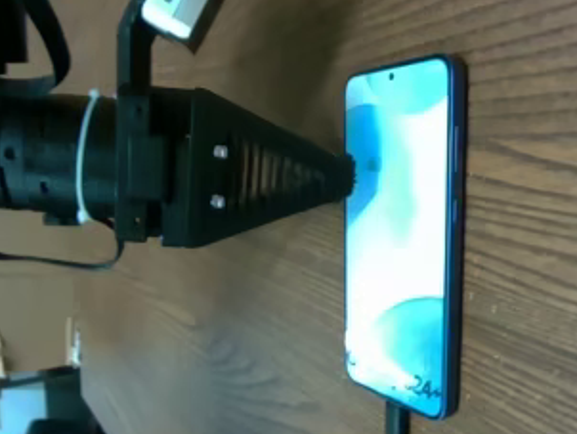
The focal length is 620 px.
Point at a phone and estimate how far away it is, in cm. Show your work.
Location: (406, 104)
Edges: (406, 64), (406, 406)
Apparent size = 406 - 64 = 342 px
Real size ≈ 15.5 cm
Distance from the camera = focal length × real size / apparent size = 620 × 15.5 / 342 = 28.1 cm
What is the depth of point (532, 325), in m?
0.239
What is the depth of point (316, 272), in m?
0.362
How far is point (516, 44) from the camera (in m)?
0.232
